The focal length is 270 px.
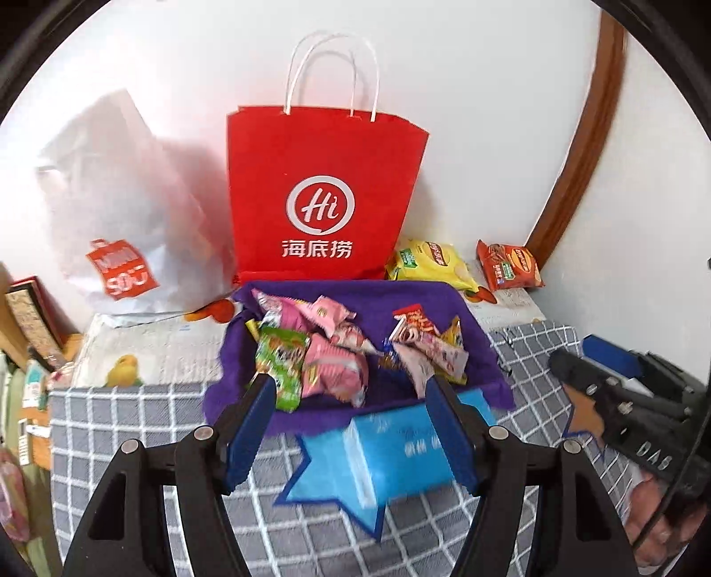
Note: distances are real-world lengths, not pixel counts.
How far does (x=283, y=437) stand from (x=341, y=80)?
1.499 feet

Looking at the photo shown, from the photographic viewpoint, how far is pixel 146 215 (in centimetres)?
22.1

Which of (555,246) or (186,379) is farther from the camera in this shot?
(555,246)

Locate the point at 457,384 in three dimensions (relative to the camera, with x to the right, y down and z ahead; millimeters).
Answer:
(145, 103, 342)

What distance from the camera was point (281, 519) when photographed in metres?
0.202

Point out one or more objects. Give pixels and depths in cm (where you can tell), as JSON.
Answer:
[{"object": "red paper bag", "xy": [320, 187], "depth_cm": 30.1}, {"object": "purple cloth", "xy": [356, 293], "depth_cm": 41.8}, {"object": "white plastic bag", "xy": [120, 195]}]

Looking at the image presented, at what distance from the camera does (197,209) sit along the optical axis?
0.312m

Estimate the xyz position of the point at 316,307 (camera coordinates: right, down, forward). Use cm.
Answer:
(-3.8, -0.1, 30.4)

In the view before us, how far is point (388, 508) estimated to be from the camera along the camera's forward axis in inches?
8.86

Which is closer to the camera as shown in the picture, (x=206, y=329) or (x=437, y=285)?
(x=206, y=329)

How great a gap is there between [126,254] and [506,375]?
0.548m

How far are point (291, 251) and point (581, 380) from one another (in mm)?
350

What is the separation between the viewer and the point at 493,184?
1.522ft

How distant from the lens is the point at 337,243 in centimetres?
36.6

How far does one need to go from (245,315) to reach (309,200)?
163 mm

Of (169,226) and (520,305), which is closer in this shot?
(169,226)

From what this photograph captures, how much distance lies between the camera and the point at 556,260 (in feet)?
1.836

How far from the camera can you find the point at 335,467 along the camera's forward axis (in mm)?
251
